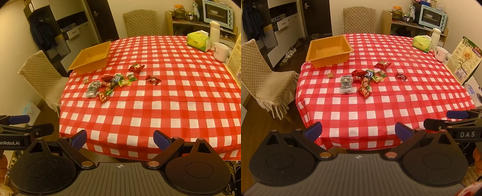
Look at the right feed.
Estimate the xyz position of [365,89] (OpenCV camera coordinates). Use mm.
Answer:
(23, -22, 393)

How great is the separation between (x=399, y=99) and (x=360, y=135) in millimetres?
189

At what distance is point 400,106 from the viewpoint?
0.37m

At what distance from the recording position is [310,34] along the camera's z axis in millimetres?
2888

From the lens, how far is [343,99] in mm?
383

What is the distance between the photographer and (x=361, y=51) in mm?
615

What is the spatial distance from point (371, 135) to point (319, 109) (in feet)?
0.61

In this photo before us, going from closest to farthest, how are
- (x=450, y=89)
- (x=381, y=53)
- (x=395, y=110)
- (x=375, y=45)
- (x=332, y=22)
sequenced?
(x=395, y=110), (x=450, y=89), (x=381, y=53), (x=375, y=45), (x=332, y=22)

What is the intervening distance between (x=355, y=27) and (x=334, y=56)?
3.519 ft

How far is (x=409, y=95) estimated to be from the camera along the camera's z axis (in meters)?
0.40

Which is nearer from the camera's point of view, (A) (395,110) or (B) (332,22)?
(A) (395,110)

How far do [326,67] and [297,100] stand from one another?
0.674ft

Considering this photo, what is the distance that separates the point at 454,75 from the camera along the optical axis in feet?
1.63

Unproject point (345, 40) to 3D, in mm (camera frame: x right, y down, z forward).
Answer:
(-78, -307, 581)

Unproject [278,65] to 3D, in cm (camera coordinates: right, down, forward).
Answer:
(-173.2, -64.3, 192.1)

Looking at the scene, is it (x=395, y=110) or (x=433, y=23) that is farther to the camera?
(x=433, y=23)

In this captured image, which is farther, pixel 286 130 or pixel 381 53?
pixel 286 130

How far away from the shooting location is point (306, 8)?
7.303ft

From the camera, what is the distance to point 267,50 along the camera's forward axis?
5.256 feet

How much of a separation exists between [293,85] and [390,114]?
1127 millimetres

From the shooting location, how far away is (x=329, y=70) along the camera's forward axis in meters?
0.50

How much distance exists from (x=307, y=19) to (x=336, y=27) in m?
2.00

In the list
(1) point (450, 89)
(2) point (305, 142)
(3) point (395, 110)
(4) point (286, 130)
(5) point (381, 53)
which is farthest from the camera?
(4) point (286, 130)
